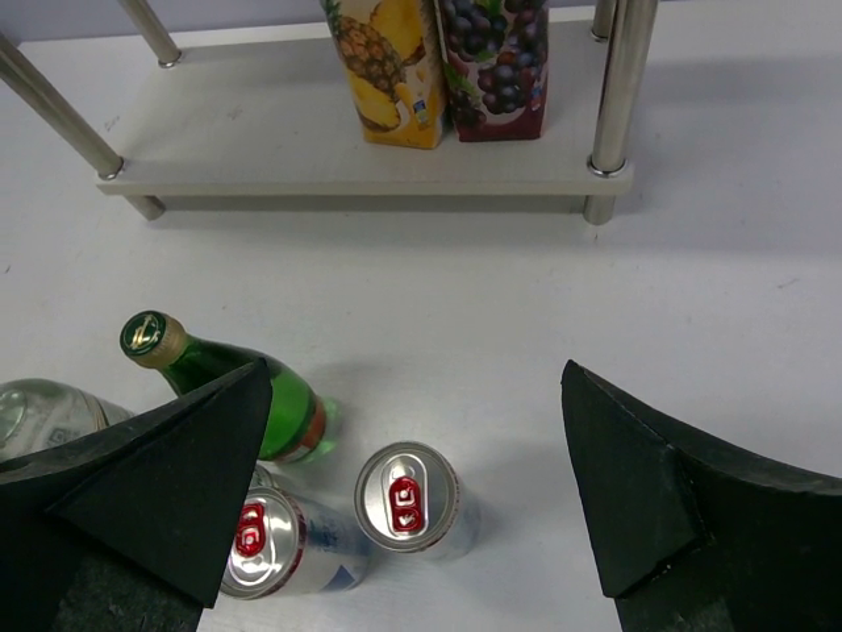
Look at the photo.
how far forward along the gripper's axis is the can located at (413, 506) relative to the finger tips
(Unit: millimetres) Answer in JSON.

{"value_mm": 6}

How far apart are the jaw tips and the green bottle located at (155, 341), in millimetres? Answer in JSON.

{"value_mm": 166}

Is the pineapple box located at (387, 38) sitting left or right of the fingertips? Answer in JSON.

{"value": "left"}

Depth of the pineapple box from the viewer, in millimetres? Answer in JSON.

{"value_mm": 352}

